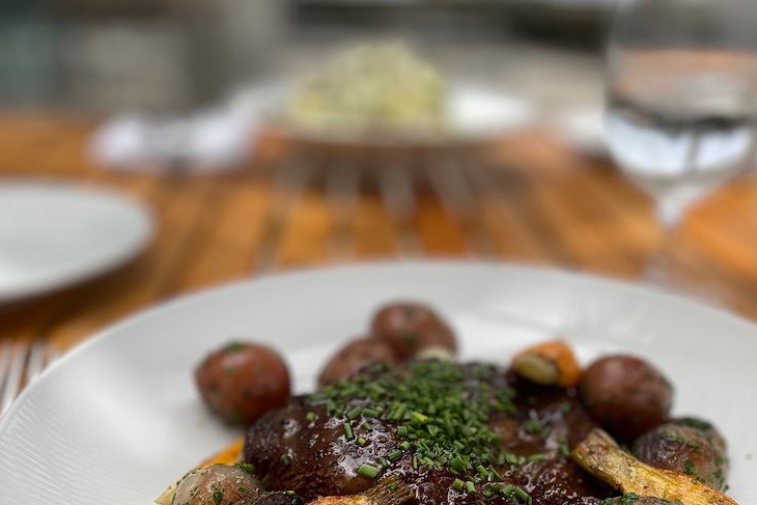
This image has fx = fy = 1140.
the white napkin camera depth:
84 centimeters
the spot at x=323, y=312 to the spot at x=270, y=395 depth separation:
7 centimeters
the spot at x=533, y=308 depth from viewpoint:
49 centimeters
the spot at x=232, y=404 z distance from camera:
41 centimeters
